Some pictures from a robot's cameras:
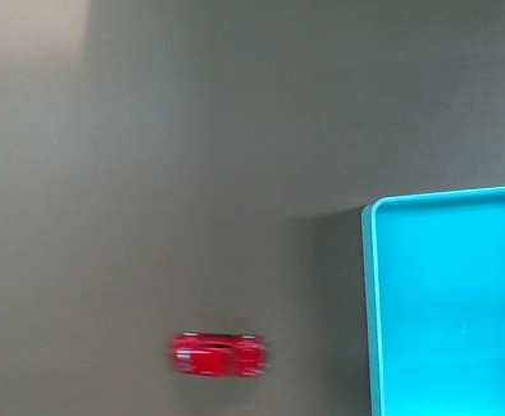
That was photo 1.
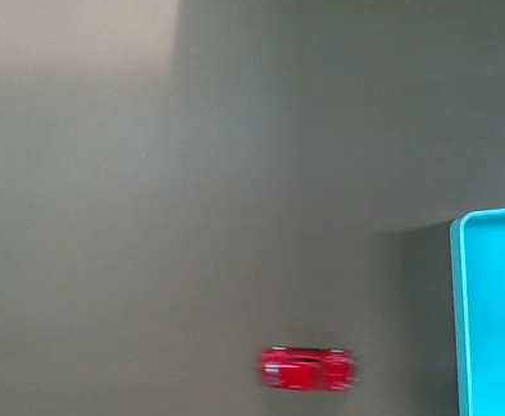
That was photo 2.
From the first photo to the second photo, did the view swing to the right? No
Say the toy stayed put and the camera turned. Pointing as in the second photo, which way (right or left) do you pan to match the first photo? Right
